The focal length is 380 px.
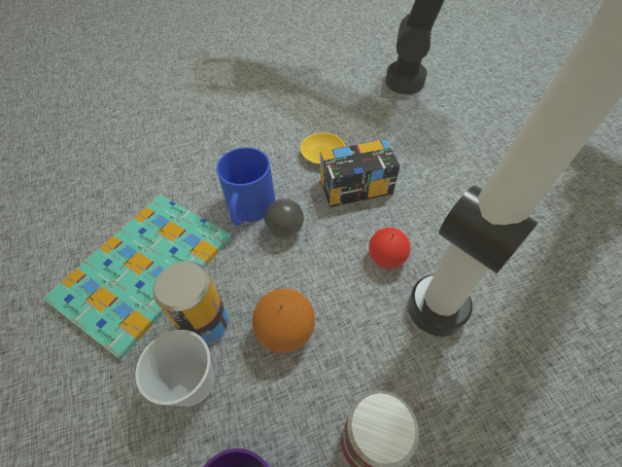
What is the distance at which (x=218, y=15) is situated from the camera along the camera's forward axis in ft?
3.483

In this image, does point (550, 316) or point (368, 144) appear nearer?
point (550, 316)

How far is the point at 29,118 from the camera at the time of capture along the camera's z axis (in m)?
0.810

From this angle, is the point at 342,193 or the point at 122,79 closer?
the point at 342,193

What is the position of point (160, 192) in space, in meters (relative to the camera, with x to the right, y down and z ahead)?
(-0.272, -0.075, 0.682)

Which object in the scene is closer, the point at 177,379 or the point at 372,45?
the point at 177,379

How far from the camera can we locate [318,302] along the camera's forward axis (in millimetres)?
553

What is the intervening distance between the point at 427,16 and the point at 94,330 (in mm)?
775

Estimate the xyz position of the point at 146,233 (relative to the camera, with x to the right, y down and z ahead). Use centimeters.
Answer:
(-26.8, 0.1, 61.4)

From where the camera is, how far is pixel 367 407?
0.358 meters

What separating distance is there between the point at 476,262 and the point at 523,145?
0.127 metres

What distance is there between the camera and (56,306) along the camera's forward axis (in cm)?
54.3

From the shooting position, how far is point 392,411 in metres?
0.356

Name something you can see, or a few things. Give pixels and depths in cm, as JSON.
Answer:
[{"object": "can", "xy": [190, 300], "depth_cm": 42.5}, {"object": "ball", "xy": [284, 218], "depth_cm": 57.2}, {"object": "mug", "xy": [249, 194], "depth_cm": 58.5}, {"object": "book", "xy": [130, 272], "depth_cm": 57.3}]

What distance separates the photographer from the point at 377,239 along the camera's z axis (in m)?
0.553

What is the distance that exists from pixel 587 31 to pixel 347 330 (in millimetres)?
408

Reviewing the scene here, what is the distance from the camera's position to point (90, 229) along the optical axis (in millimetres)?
637

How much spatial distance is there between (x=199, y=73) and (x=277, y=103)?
0.226m
